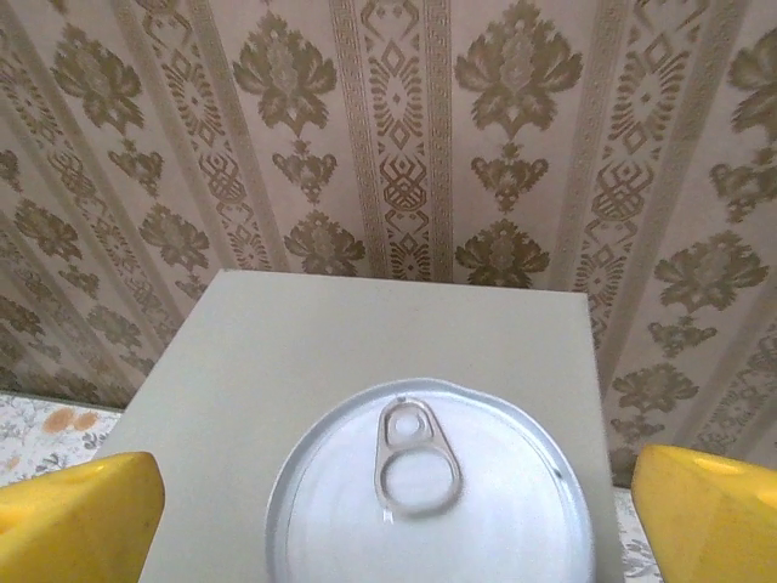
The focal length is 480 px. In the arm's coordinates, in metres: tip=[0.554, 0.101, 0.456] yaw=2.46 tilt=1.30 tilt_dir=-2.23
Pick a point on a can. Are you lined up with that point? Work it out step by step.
Can: at (425, 480)
Where the gripper would land if lowered vertically: (407, 526)
Gap right in the picture ≈ 0.005 m
Gap up in the picture ≈ 0.011 m
Picture right, in the arm's axes = (cos(yaw), sin(yaw)) = (cos(2.46), sin(2.46)) = (-0.777, 0.630)
Picture up, in the arm's axes = (-sin(yaw), cos(yaw)) = (-0.630, -0.777)
Move = gap right × picture right + gap up × picture up = 0.005 × (-0.777, 0.630) + 0.011 × (-0.630, -0.777) = (-0.011, -0.005) m
Target = tip + move = (0.554, 0.101) + (-0.011, -0.005) = (0.543, 0.096) m
Length of the move = √((-0.011)² + (-0.005)²) = 0.012 m
Lined up (within 0.02 m)? 0.012 < 0.02, so yes
